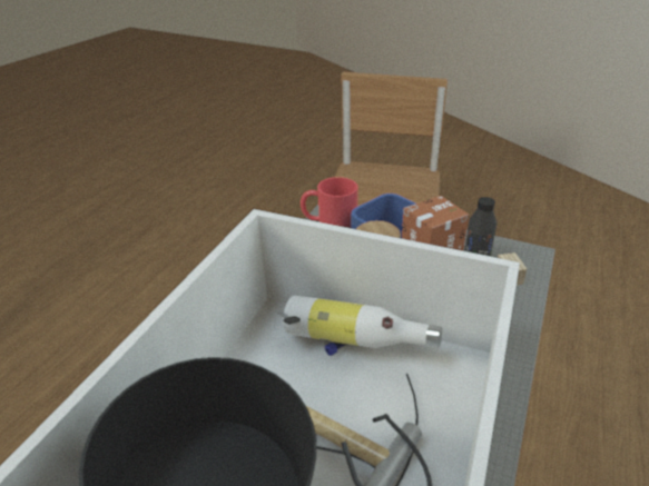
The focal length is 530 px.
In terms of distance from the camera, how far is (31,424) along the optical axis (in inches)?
71.66

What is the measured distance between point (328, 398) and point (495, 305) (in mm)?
269

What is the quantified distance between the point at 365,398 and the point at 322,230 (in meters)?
0.247

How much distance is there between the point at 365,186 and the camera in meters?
2.146

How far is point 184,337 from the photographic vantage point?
686mm

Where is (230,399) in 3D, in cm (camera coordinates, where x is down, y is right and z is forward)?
(17.5, -10.2, 59.5)

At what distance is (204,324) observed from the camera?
72.6cm

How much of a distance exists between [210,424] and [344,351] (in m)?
0.244

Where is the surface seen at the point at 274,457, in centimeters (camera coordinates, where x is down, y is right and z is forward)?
(24.1, -5.5, 59.3)

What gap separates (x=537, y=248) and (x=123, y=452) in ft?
2.609

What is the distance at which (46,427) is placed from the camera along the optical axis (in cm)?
51.0

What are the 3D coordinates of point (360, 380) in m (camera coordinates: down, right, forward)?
(0.198, 0.052, 0.748)

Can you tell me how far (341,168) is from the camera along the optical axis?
2280mm

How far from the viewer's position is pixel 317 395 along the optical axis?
73.1 cm

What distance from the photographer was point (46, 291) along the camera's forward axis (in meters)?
2.385

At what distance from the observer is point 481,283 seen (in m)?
0.717
